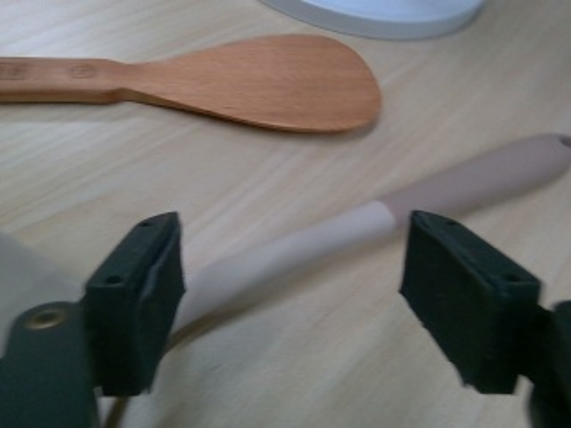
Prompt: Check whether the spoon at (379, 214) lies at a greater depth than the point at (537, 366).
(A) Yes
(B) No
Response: A

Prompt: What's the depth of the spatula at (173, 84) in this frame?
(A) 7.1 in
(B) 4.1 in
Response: A

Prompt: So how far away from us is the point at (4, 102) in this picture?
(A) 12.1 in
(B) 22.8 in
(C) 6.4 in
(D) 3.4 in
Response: C

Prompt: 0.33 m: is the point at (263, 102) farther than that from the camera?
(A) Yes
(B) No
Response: B

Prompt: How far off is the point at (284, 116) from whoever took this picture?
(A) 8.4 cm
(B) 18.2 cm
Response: B

